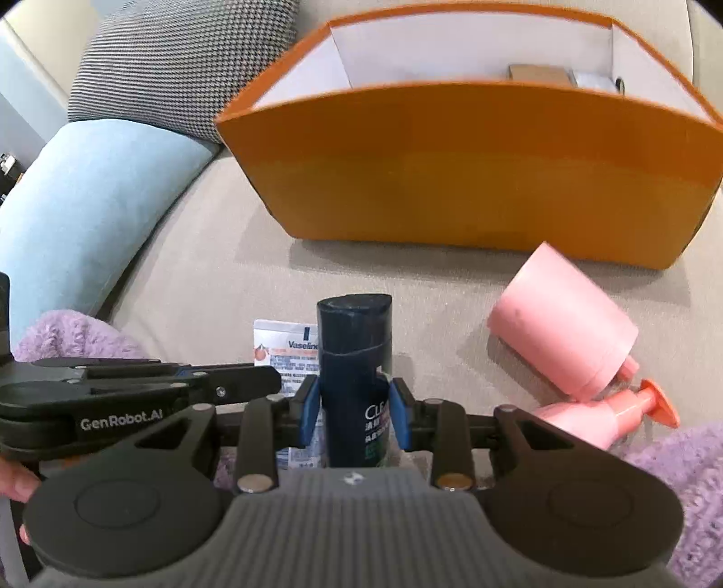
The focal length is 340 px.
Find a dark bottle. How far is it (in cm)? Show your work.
Pixel: (355, 323)
Opposite edges: (319, 380), (388, 380)
Apparent span = 388 - 319 = 69 px
Physical span ~ 2.6 cm
Depth = focal length * physical span / apparent span = 340 * 2.6 / 69 = 12.8 cm
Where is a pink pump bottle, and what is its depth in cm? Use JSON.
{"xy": [601, 423], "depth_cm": 12.0}
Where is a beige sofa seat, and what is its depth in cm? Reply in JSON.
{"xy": [219, 266], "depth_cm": 30.9}
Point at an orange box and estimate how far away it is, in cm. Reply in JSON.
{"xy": [392, 127], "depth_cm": 15.3}
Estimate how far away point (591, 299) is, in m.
0.13
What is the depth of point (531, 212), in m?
0.18
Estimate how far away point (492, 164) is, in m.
0.16
